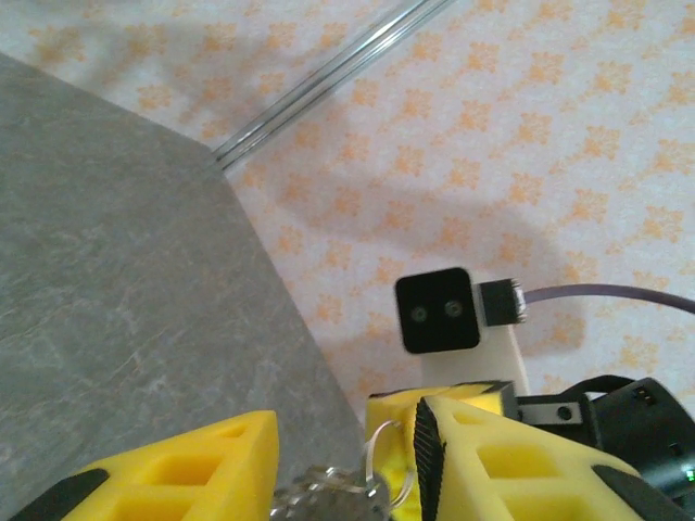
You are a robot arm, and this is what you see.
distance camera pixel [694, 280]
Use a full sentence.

The depth of pixel [694, 280] is 58.4cm.

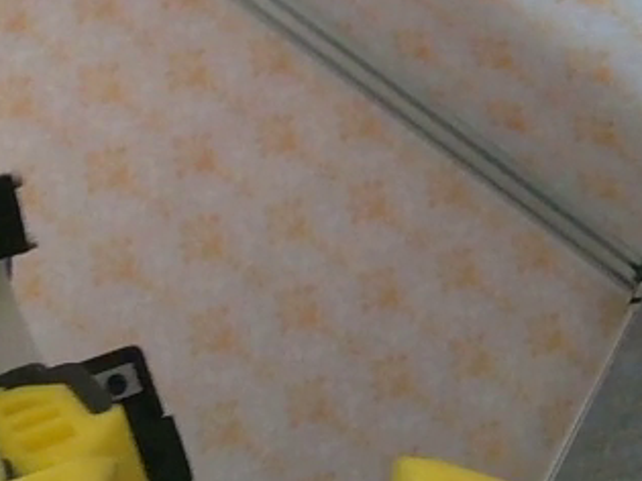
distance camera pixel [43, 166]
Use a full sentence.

The depth of pixel [43, 166] is 79.2cm.

